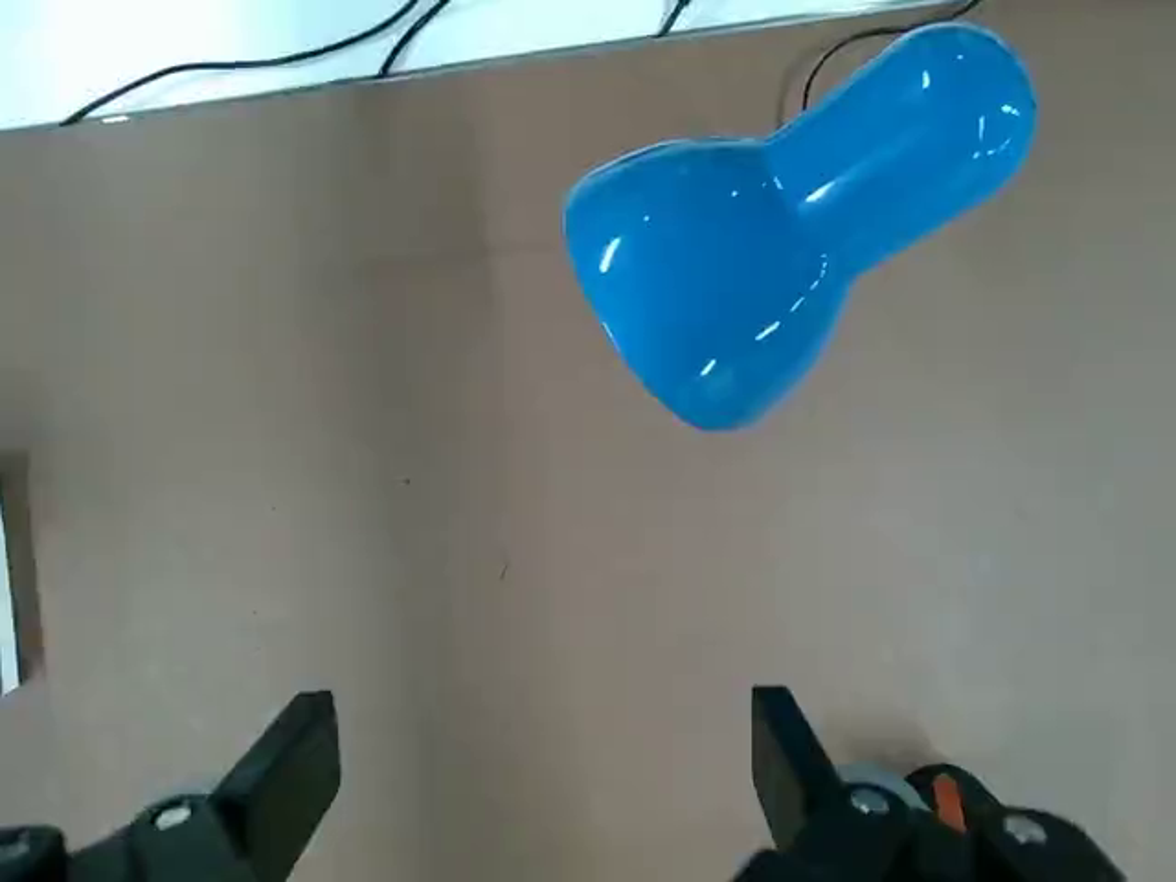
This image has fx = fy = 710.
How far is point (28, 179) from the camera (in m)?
0.535
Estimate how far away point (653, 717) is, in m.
0.547
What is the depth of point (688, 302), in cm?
22.4
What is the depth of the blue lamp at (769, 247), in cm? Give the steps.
True size ≈ 13.6 cm
Edges: (604, 330), (1035, 115)
Size in pixels = √((1035 − 604)² + (330 − 115)²) = 482 px
Depth = focal length × true size ÷ size in pixels = 710 × 13.6 ÷ 482 = 20.0 cm
